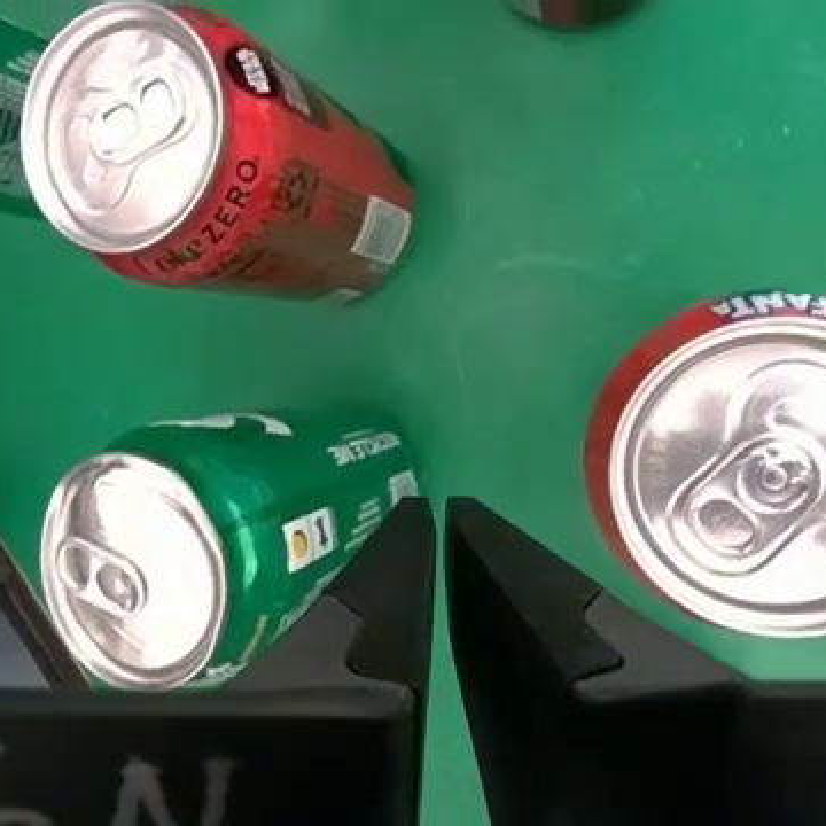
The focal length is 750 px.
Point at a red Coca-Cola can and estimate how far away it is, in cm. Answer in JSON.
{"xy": [207, 173], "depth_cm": 15.7}
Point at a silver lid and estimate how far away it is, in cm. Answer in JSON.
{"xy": [125, 115], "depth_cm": 16.4}
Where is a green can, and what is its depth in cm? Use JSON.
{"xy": [212, 519], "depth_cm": 16.5}
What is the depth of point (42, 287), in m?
0.33
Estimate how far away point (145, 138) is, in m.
0.16
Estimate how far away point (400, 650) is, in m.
0.06
